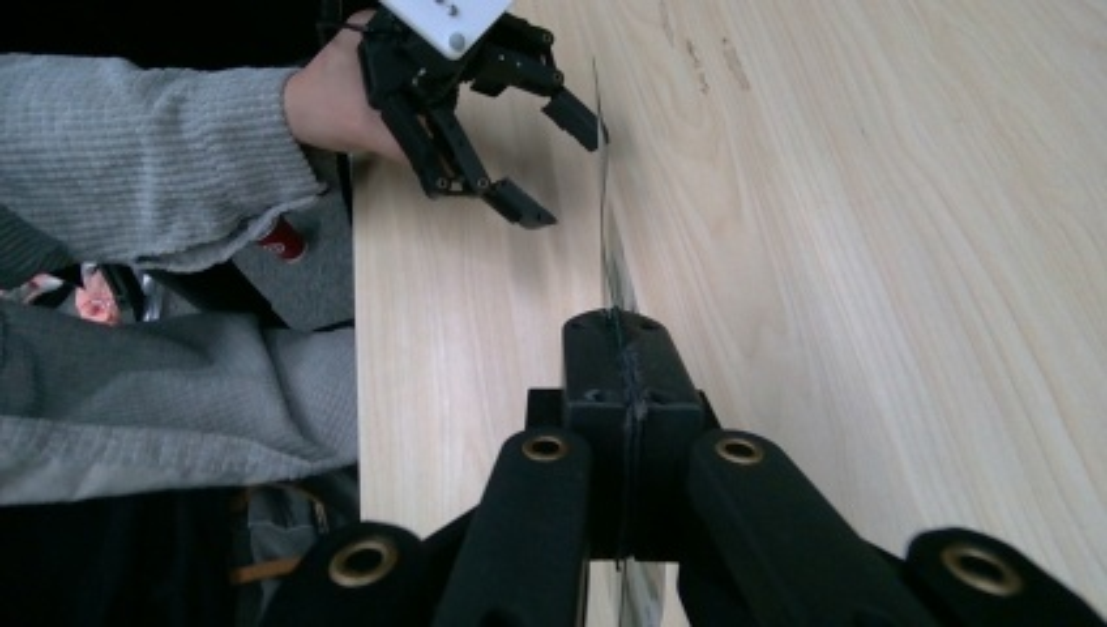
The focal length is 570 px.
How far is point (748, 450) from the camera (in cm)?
7.2
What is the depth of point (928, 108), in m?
0.345
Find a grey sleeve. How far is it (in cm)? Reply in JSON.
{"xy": [155, 165], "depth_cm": 34.9}
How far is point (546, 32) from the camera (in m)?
0.320
